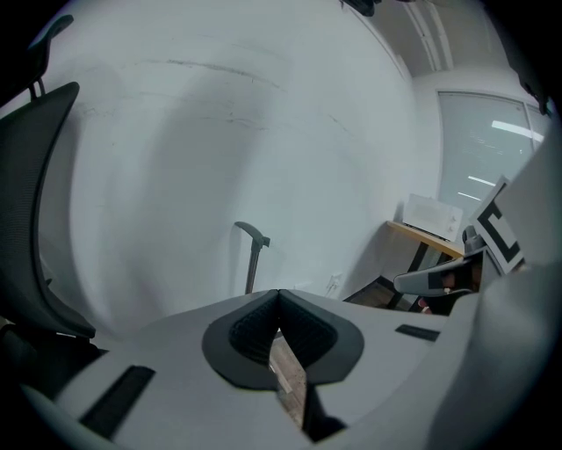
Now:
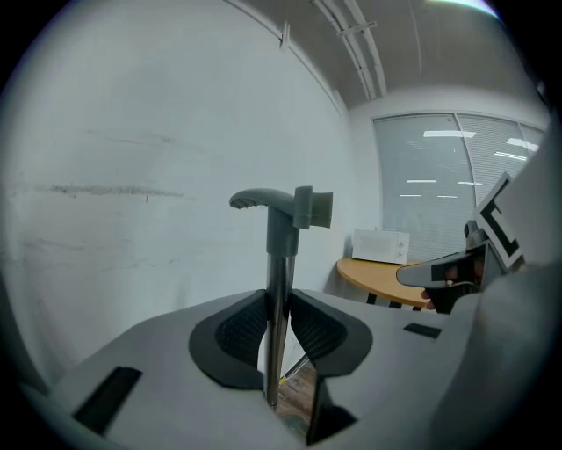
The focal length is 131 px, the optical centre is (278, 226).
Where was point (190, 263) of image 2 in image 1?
[277, 139]
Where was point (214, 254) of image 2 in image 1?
[295, 141]
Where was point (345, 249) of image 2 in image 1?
[396, 213]
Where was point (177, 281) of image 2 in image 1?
[263, 150]
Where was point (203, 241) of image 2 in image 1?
[289, 127]
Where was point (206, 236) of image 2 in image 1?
[292, 125]
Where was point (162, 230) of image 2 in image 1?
[261, 107]
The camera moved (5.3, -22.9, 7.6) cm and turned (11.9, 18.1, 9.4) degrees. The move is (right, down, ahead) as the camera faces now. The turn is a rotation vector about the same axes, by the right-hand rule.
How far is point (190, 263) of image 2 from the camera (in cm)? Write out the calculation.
In image 1: (277, 139)
Lens distortion: too large to triangulate
Depth by eye: about 25.1 cm
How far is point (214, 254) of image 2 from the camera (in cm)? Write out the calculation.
In image 1: (295, 141)
Lens distortion: too large to triangulate
Depth by eye: about 29.2 cm
